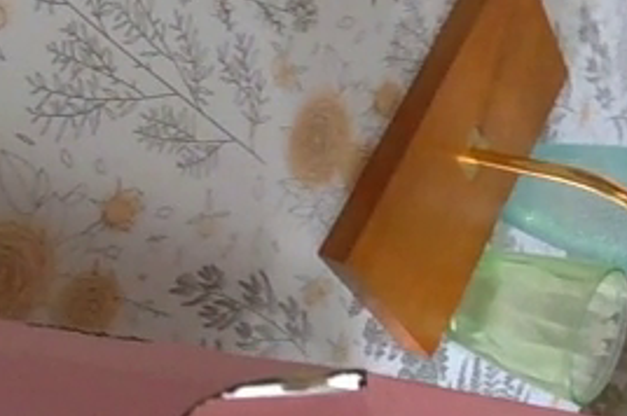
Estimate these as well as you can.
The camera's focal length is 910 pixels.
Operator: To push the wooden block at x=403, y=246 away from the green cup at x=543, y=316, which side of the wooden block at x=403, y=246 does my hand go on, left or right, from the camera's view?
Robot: right
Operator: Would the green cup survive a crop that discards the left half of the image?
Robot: yes
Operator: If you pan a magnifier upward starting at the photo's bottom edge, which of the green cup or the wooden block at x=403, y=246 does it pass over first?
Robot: the green cup
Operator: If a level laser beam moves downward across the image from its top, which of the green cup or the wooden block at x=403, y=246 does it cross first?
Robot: the wooden block
